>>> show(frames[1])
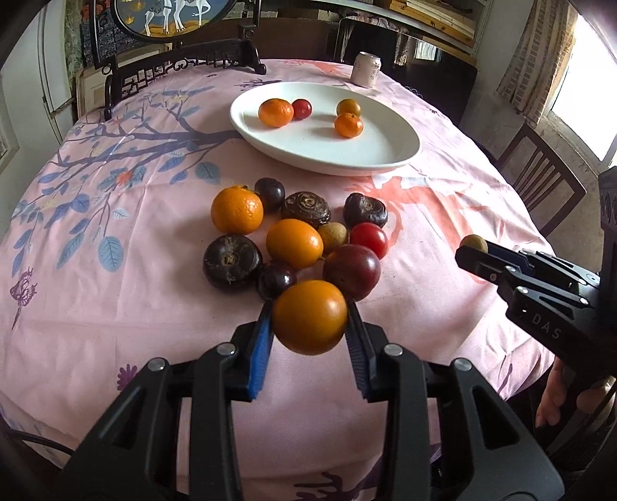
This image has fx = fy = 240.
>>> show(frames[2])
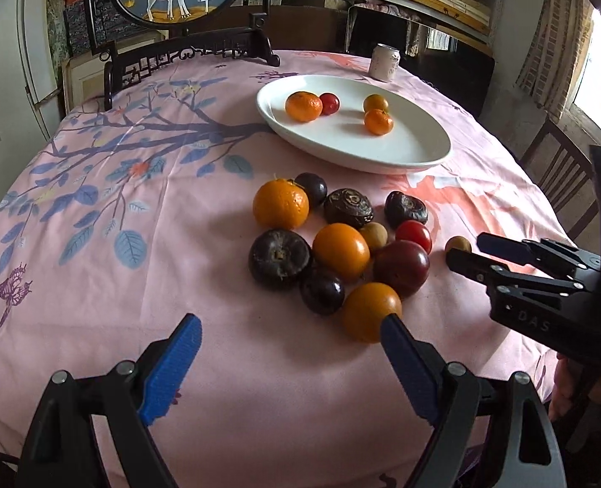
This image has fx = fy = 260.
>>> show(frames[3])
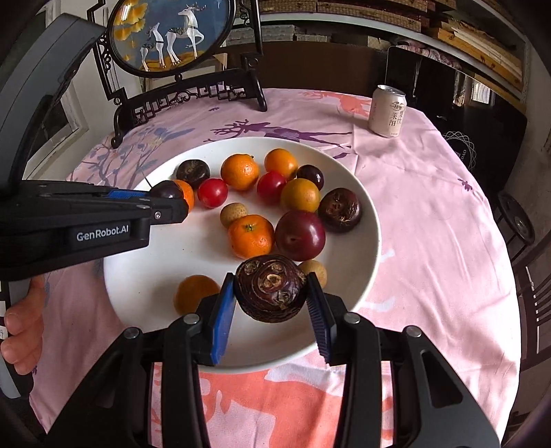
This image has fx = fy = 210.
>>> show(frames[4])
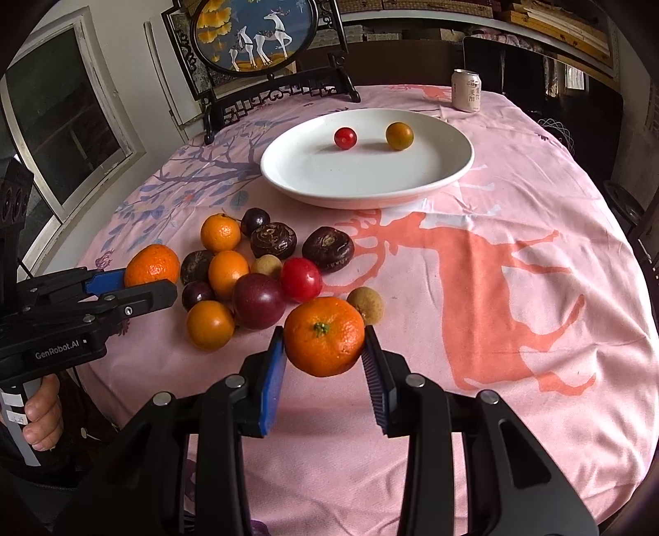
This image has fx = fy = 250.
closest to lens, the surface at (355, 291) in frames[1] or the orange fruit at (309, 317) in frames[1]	The orange fruit at (309, 317) in frames[1].
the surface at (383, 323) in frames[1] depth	160 mm.
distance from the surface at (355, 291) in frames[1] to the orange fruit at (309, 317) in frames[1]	57 mm.
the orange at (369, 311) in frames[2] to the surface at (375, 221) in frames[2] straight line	103 mm.
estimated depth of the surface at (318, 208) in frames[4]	253 mm.
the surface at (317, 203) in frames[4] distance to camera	222 mm.
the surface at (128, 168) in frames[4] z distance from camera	955 mm.
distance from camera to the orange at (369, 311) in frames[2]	135 mm.
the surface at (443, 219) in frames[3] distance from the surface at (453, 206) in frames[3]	36 mm.
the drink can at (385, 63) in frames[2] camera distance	456 mm.
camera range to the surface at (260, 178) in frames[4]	320 mm.
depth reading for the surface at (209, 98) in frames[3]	482 mm.
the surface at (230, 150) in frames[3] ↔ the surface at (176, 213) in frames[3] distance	143 mm.
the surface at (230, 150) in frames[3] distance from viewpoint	254 mm.
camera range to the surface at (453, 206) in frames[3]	200 mm.
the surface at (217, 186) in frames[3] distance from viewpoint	200 mm.
